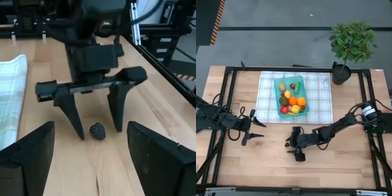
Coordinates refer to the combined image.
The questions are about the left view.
- distance camera to the dark berry at pixel (98, 130): 0.278 m.
- finger alignment to the dark berry at pixel (98, 130): 0.025 m right, 0.085 m down.
